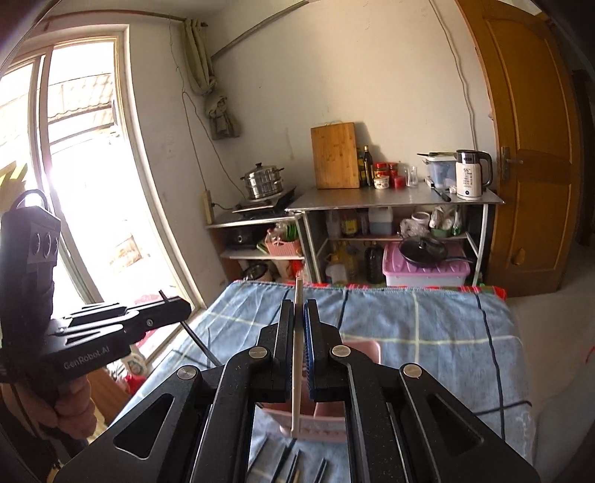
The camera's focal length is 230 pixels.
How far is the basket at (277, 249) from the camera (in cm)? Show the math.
True size ≈ 22.3 cm
Edges: (267, 249), (301, 247)
Apparent size = √((301 − 267)² + (249 − 247)²) = 34 px
Depth = focal length × true size / apparent size = 230 × 22.3 / 34 = 150.9 cm
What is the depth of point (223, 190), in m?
1.667
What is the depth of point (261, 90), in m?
1.395
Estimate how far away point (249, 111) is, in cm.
150.7
